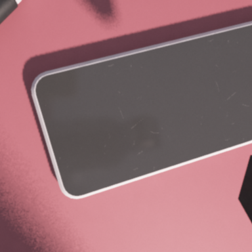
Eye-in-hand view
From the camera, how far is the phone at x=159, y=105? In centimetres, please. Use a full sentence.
Looking through the camera, the phone at x=159, y=105 is about 15.6 centimeters away.
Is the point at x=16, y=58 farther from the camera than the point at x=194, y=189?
No
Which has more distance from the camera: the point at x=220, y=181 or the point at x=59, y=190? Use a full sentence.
As for the point at x=59, y=190 and the point at x=220, y=181, the farther away is the point at x=220, y=181.
